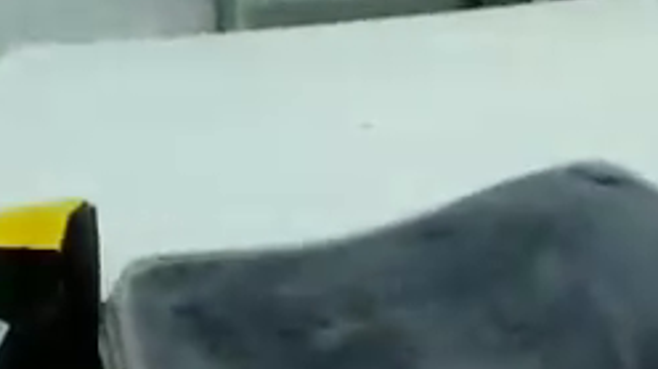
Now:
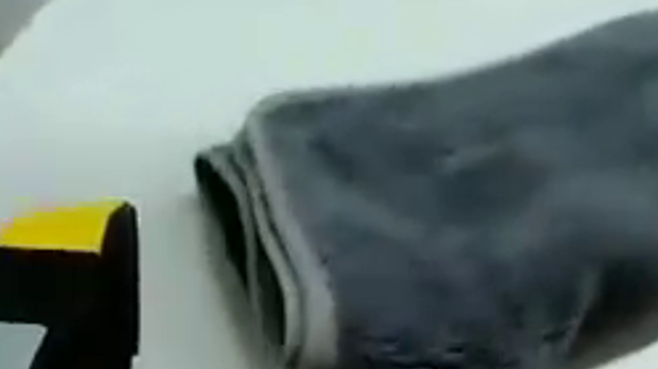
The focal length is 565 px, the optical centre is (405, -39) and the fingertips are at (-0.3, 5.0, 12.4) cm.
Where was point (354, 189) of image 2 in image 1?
[216, 366]
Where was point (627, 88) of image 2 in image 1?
[517, 260]
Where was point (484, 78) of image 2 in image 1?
[367, 246]
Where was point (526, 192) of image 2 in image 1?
out of view
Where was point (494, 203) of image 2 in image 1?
out of view
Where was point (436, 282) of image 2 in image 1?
out of view
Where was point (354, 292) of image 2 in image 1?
out of view
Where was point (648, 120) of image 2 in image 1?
[537, 295]
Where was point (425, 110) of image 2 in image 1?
[305, 277]
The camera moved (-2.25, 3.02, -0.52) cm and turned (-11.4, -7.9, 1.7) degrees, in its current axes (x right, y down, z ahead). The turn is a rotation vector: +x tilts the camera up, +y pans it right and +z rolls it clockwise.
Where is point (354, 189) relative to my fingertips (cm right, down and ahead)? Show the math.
Same point in image 1: (216, 366)
Lens distortion: too large to triangulate
Estimated depth: about 20.5 cm
Right of the camera: about -2.0 cm
Down from the camera: about 8.8 cm
Offset = (right, down, depth) - fingertips = (-2.0, 8.8, 20.5) - (-0.3, 5.0, 12.4) = (-1.7, 3.8, 8.1) cm
Is that point where the fingertips would close? no
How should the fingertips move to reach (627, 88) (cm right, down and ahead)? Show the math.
Same point in image 1: (517, 260)
Lens distortion: too large to triangulate
Estimated depth: about 27.5 cm
Right of the camera: about 11.7 cm
Down from the camera: about 6.7 cm
Offset = (right, down, depth) - fingertips = (11.7, 6.7, 27.5) - (-0.3, 5.0, 12.4) = (12.0, 1.7, 15.1) cm
Is that point where the fingertips would close? no
